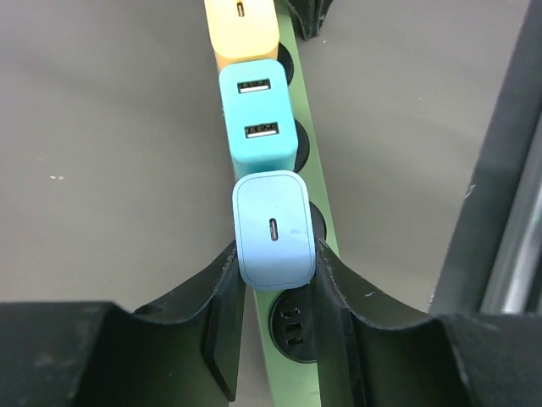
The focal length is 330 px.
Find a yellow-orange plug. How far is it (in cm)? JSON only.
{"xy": [243, 29], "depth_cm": 13.1}
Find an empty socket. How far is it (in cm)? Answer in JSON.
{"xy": [292, 323], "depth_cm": 16.4}
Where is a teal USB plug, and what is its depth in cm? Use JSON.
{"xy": [257, 114], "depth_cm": 12.6}
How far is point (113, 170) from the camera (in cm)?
20.4
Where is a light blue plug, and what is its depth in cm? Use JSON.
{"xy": [273, 216], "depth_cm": 12.6}
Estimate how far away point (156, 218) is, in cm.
20.1
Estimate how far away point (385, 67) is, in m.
0.212
